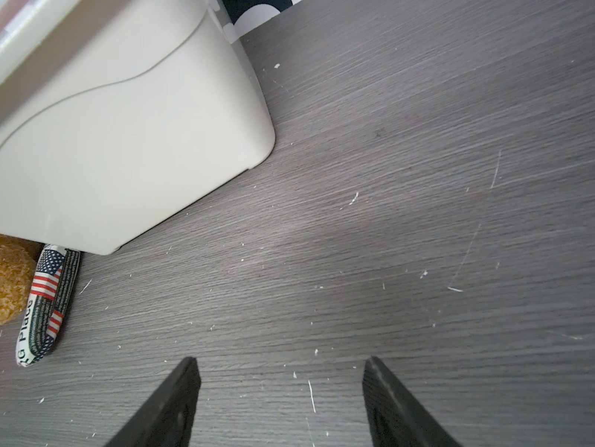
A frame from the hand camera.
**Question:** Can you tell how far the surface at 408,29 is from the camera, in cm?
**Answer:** 25.5 cm.

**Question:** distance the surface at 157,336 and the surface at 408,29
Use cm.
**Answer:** 37.4 cm.

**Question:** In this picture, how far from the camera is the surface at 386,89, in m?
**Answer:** 0.237 m.

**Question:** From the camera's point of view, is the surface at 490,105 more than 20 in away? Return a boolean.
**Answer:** False

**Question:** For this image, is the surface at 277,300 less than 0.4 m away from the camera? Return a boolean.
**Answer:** True

